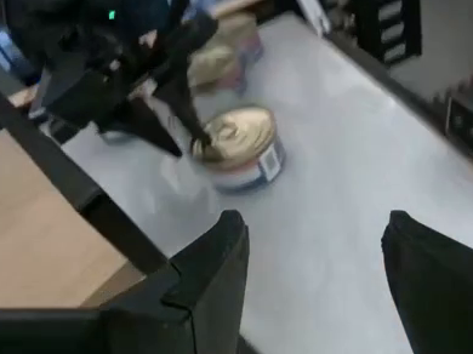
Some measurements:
Is the gold-topped tin at pixel column 239, row 143 positioned to the left or right of the gripper in this frame?
Answer:
left
Please report the distance between the lens and the gold-topped tin at pixel column 239, row 143. Report lengths in cm.
Answer:
37.1 cm
